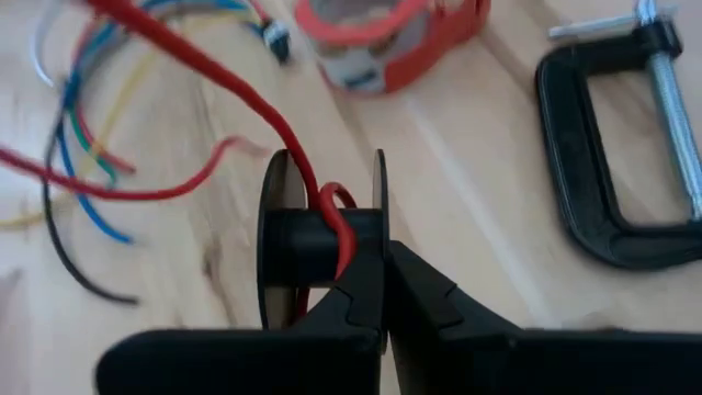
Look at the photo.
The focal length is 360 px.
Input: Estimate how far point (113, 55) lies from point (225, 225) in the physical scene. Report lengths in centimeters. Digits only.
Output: 22.6
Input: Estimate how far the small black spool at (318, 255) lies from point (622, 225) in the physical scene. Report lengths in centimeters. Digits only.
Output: 16.8
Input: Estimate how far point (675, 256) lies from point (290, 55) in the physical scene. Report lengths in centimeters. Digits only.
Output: 28.3
